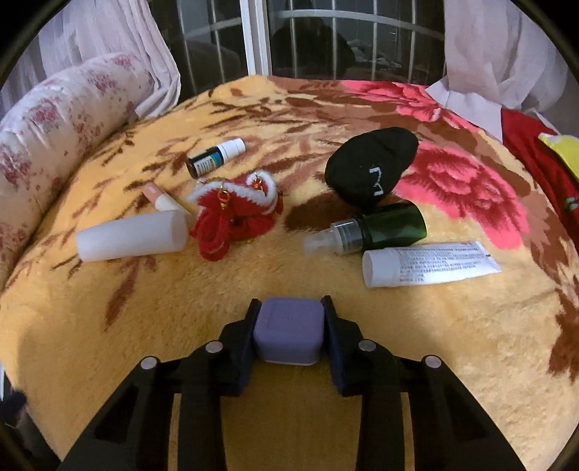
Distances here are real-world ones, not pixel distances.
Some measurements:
A straight line from the spot at pixel (395, 301) to the spot at pixel (336, 177) would be 9.8 cm long.
Seen from the camera, the spot at pixel (369, 247) lies at a depth of 13.7 cm.
The estimated depth of the spot at pixel (395, 301) from the camera is 11.8 cm.
The depth gap between the spot at pixel (423, 334) and the farther spot at pixel (336, 177) is 6.0 cm.
